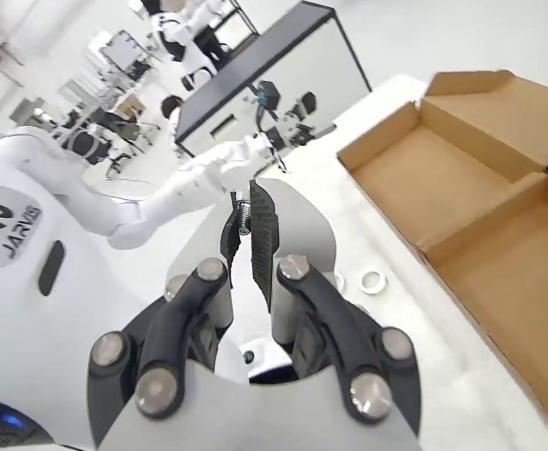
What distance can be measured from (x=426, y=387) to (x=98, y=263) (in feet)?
1.598

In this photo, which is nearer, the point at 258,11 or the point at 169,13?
the point at 169,13

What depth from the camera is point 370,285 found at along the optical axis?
0.534 m

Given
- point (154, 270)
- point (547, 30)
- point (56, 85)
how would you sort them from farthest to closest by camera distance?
point (56, 85), point (154, 270), point (547, 30)

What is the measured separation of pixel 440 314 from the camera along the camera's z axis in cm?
44.8

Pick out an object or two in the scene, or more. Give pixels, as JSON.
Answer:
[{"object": "small threaded bolt", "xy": [241, 213]}]

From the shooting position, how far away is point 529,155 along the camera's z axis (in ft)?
1.374

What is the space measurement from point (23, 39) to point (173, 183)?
5805 mm

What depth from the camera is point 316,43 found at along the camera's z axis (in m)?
0.907

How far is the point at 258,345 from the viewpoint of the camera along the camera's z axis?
1.040m

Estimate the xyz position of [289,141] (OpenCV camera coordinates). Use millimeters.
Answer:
(25, -180, 586)

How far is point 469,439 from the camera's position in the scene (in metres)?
0.359

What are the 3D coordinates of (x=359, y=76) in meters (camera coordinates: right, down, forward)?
(0.325, -0.578, 1.042)

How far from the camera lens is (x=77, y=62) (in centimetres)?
426.9

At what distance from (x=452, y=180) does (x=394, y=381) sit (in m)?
0.583

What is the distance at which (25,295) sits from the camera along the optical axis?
0.824 ft

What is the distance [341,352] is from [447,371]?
0.446m

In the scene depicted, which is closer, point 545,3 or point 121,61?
point 545,3
